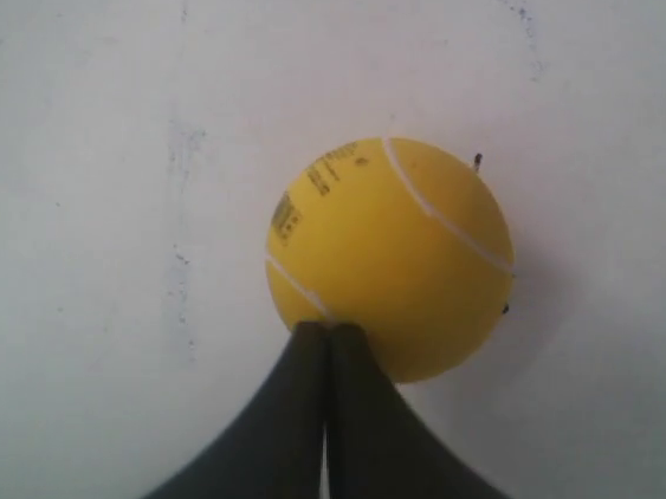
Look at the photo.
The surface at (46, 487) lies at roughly 21 centimetres from the camera.
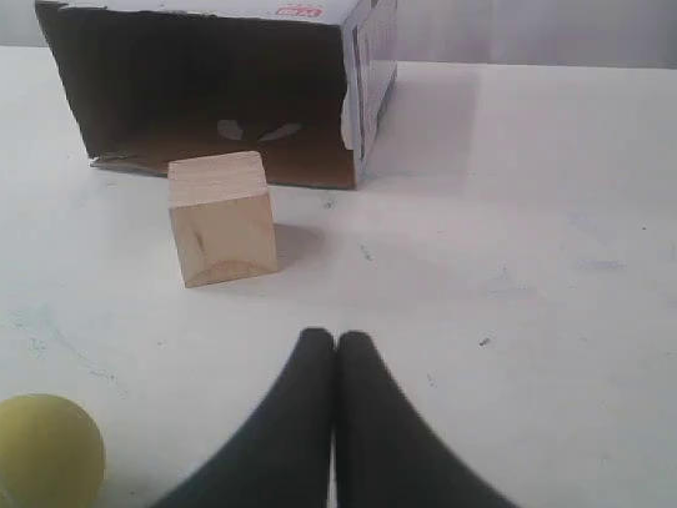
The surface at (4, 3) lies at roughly 88 centimetres from the camera.
